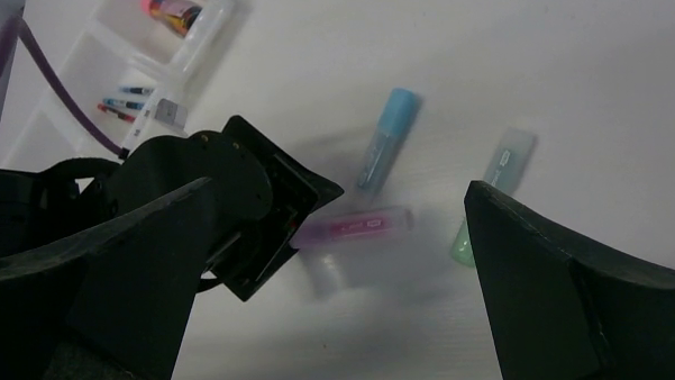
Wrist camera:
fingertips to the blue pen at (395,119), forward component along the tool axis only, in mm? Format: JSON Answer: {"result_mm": 187}
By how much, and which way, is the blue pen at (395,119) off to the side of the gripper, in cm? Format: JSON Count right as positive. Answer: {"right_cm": 4.0}
